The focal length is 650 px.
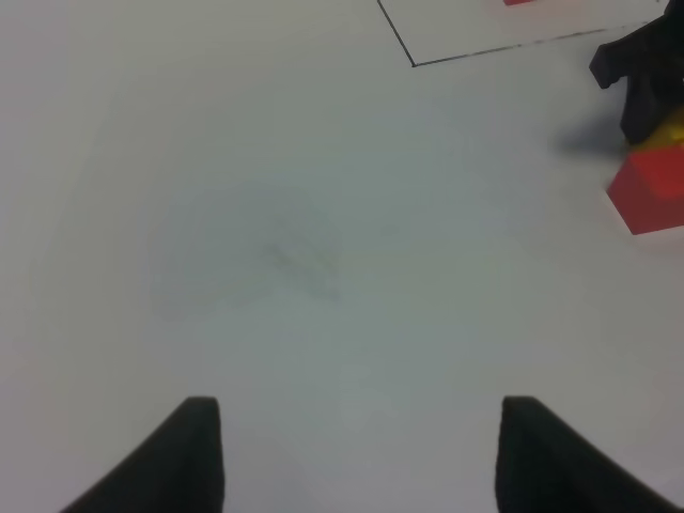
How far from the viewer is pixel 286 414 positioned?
0.360 metres

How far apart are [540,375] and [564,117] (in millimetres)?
227

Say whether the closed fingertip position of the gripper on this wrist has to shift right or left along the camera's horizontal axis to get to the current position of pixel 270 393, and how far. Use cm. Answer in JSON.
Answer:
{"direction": "left", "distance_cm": 4.7}

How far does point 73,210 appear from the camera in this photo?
1.435ft

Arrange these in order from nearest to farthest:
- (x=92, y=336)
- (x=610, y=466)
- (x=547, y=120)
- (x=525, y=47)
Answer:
(x=610, y=466) → (x=92, y=336) → (x=547, y=120) → (x=525, y=47)

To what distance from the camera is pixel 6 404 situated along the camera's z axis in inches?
14.07

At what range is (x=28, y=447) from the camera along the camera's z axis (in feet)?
1.130

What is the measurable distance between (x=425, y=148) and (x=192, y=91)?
0.188 metres

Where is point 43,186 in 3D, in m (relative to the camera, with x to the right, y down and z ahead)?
(-0.209, -0.051, 0.449)

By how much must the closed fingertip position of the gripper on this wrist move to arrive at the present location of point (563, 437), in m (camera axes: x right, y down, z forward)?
(0.031, -0.002, -0.021)

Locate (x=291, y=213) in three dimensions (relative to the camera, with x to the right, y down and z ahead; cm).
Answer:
(-3.9, -3.2, 44.2)

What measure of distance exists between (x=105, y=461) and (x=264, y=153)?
0.772 feet

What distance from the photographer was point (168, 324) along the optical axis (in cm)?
39.0

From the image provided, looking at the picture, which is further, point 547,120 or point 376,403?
point 547,120

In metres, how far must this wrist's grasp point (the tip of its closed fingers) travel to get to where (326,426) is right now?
0.241

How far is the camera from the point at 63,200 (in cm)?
44.2

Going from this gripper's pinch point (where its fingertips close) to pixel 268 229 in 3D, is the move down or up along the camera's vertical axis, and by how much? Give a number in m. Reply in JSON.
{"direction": "up", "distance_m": 0.051}

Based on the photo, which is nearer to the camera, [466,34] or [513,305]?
[513,305]

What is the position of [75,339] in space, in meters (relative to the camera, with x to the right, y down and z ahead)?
(-0.159, 0.046, 0.382)

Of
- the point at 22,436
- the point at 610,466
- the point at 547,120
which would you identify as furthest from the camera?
the point at 547,120

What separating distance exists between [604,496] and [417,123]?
0.434 meters

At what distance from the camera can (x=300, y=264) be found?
41.8cm

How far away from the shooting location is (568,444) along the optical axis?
10.0cm

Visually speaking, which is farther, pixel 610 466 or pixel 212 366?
pixel 212 366

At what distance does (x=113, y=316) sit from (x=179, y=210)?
3.47 inches

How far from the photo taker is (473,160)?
0.477 meters

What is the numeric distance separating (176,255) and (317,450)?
15.7 centimetres
